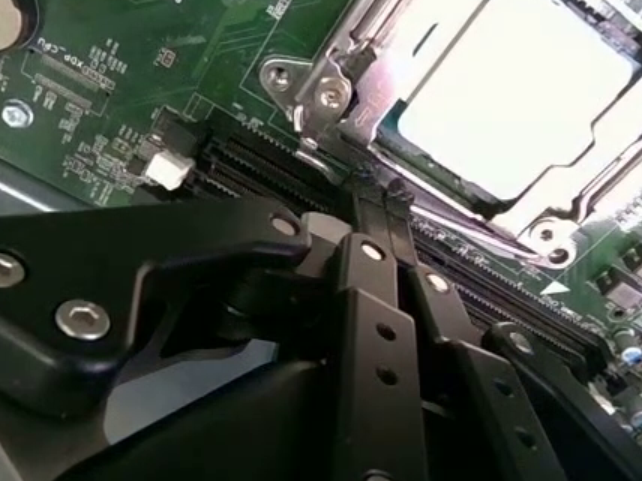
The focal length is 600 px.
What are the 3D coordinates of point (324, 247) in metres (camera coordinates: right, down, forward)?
(0.001, 0.002, 0.122)

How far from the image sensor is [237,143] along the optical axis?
0.497 ft

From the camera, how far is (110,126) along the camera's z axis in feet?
0.51

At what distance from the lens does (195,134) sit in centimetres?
13.8

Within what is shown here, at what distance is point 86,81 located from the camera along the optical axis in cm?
14.9

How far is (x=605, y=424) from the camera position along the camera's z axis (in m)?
0.10

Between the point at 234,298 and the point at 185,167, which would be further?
the point at 185,167

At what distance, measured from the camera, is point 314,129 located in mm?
149

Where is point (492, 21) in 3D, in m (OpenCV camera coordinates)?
(0.037, -0.047, 0.129)

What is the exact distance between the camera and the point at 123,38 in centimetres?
14.3

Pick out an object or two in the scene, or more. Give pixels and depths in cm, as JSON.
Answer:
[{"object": "cpu cover", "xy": [594, 186], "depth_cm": 15.3}]

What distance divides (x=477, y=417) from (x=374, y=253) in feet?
0.14

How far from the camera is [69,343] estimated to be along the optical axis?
0.07 m

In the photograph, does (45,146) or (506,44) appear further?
(45,146)

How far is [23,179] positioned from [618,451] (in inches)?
6.15

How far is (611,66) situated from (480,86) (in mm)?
29

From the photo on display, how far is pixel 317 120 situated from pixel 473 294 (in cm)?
7.0
